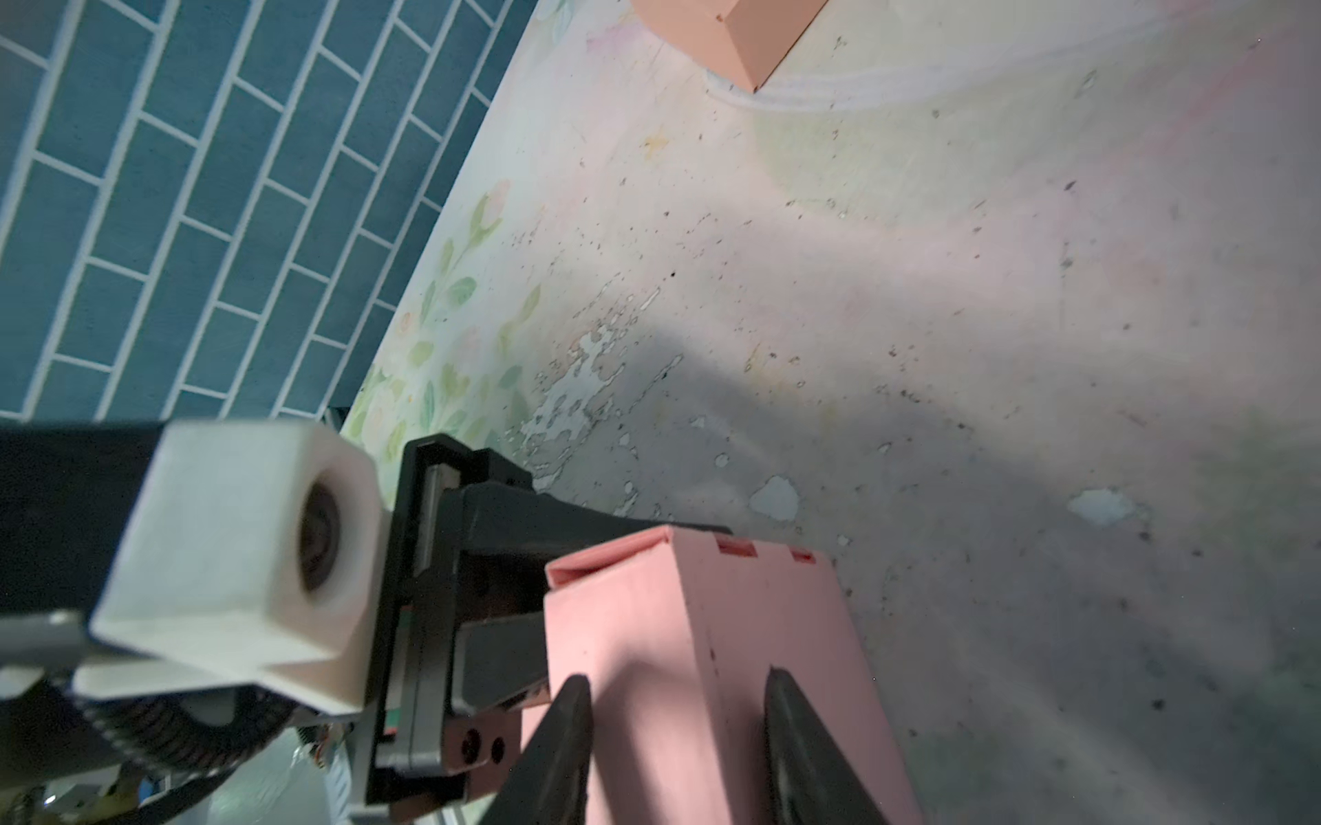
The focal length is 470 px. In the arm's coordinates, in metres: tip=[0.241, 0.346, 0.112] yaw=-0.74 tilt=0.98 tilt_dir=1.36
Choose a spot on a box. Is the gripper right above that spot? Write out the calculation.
Box: at (644, 621)
Spot straight below the gripper: (666, 698)
Gap right in the image ~ -0.002 m
Gap up in the image ~ 0.014 m
Image right, in the arm's axes = (cos(yaw), sin(yaw)) = (cos(-0.74), sin(-0.74)) = (0.738, -0.674)
Image up, in the arm's axes = (-sin(yaw), cos(yaw)) = (0.674, 0.738)
Move = gap right * image right + gap up * image up = -0.002 * (0.738, -0.674) + 0.014 * (0.674, 0.738) = (0.008, 0.012) m
Target = tip + move = (0.241, 0.346) + (0.008, 0.012) = (0.249, 0.358) m
Distance to move = sqrt(0.008**2 + 0.012**2) = 0.014 m
Lined up (within 0.02 m)? 0.014 < 0.02, so yes
